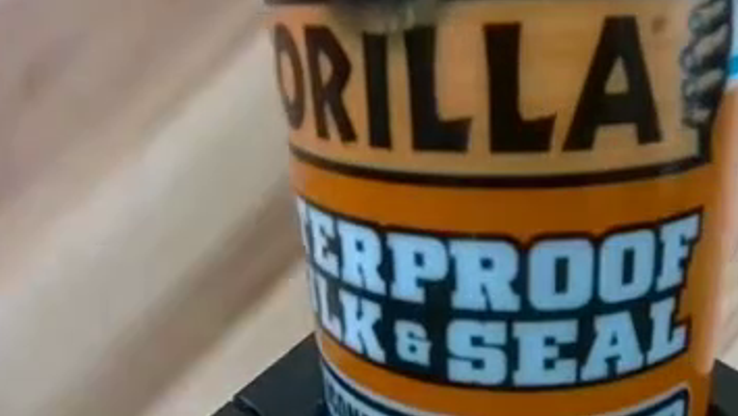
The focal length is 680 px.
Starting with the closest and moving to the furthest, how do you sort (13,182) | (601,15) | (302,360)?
(601,15) → (302,360) → (13,182)

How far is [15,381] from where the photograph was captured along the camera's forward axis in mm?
162

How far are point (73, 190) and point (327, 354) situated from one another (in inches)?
4.56

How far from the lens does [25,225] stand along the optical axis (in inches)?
6.40

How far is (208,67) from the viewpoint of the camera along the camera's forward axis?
0.166 metres

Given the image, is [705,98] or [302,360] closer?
[705,98]

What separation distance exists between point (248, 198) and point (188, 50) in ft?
0.120

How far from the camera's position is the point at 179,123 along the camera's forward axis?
0.165 metres

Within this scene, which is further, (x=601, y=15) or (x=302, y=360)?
(x=302, y=360)

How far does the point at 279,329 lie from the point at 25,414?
59mm

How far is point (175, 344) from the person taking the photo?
165 millimetres

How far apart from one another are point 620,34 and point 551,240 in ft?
0.053

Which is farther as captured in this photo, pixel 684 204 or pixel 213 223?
pixel 213 223

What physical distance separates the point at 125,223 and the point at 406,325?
0.122 meters

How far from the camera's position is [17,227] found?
0.162 meters

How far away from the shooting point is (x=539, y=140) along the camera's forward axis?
50mm

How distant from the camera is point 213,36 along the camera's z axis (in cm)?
16.6

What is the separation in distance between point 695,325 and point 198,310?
0.129 m

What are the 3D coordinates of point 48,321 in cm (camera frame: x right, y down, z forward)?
(-7.2, 2.6, 16.3)

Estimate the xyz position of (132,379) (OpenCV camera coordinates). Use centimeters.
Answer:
(-5.5, 4.0, 16.4)

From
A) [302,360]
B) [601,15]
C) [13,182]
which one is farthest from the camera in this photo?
[13,182]

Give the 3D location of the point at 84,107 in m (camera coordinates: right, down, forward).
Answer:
(-0.064, -0.023, 0.164)

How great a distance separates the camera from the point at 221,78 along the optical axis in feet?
0.544
